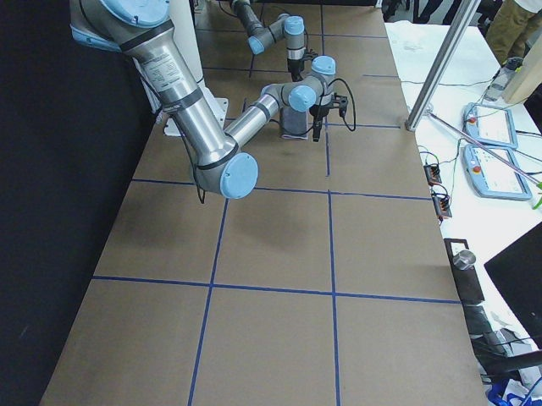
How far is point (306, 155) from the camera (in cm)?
134.8
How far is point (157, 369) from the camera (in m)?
0.882
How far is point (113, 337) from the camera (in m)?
0.932
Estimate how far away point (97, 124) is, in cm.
115.1
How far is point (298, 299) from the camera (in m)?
0.999
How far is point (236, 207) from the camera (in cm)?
119.7
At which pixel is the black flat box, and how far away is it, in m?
(467, 282), 1.065 m
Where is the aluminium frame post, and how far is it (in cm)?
(445, 55), 112.9 cm
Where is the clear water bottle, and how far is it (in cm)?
(495, 91), 162.6 cm
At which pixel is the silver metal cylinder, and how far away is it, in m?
(464, 260), 1.087 m
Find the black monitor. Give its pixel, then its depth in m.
(517, 270), 0.881 m
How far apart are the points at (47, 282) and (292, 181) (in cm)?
89.8
